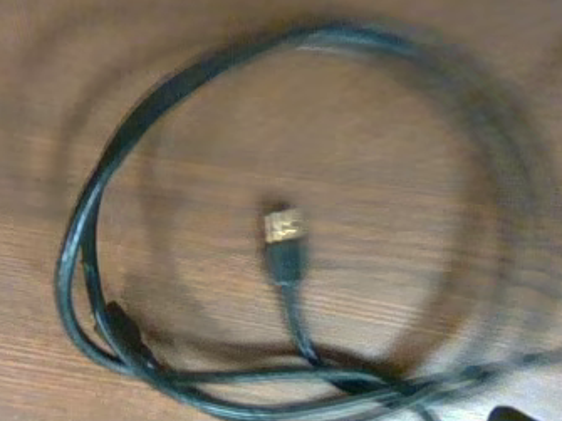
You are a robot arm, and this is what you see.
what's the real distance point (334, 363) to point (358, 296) 3.2 cm
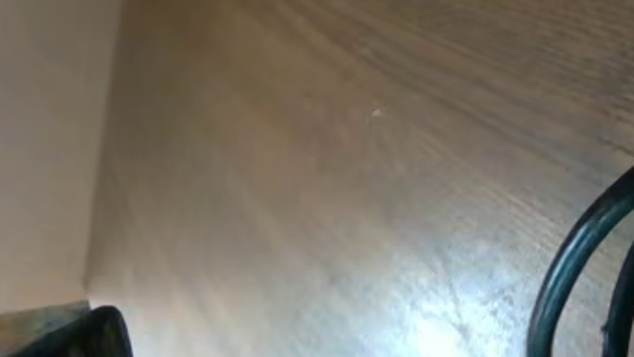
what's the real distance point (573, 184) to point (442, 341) 8.0 cm
